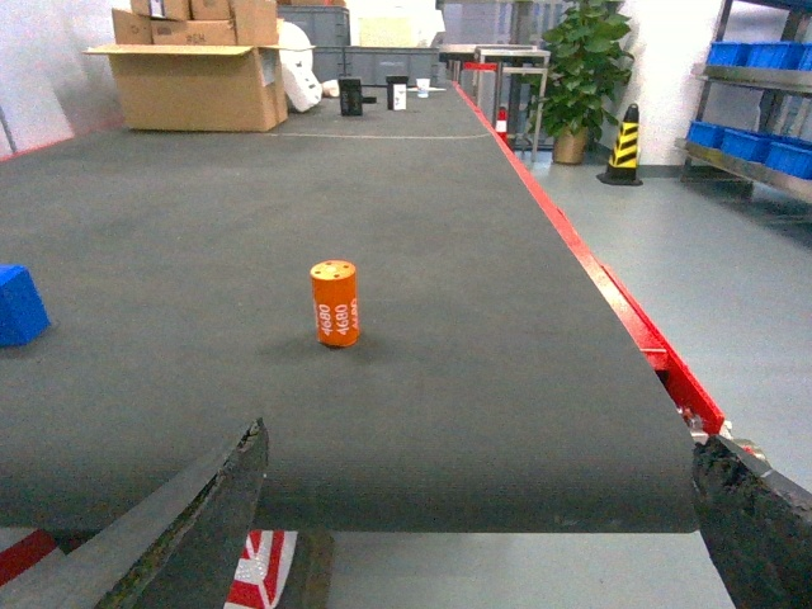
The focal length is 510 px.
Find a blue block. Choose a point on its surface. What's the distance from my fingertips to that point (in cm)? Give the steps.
Where the fingertips would meet: at (459, 431), depth ≈ 10.1 cm
Blue block: at (23, 317), depth ≈ 52.8 cm
Forward = object depth - fingertip depth = 52.8 - 10.1 = 42.7 cm
Right of the fingertips ≈ -41.9 cm
Down from the fingertips ≈ -2.3 cm
Distance = sqrt(forward^2 + right^2 + down^2) = sqrt(42.7^2 + (-41.9)^2 + (-2.3)^2) = 59.9 cm
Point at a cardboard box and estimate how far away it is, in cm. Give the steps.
Position in the image: (131, 28)
Edges: (113, 26), (150, 26)
Apparent size = 150 - 113 = 37 px
Actual size ≈ 11.4 cm
Depth = focal length * actual size / apparent size = 510 * 11.4 / 37 = 157.1 cm
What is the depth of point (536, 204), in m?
0.983
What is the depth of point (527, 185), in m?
1.103
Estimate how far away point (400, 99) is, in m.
2.136
